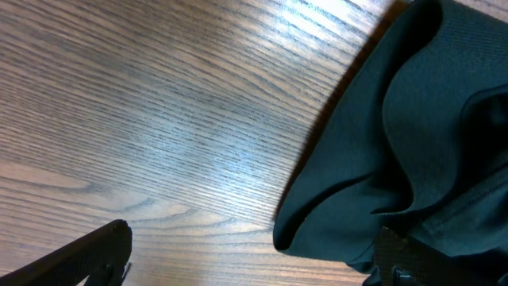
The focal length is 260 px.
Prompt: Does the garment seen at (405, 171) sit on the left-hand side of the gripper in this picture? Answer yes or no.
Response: no

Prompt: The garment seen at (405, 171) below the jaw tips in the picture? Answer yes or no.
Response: No.

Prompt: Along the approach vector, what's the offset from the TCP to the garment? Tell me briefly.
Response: Looks like 2.8 inches.

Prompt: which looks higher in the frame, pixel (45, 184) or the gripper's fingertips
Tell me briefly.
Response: Pixel (45, 184) is higher in the frame.

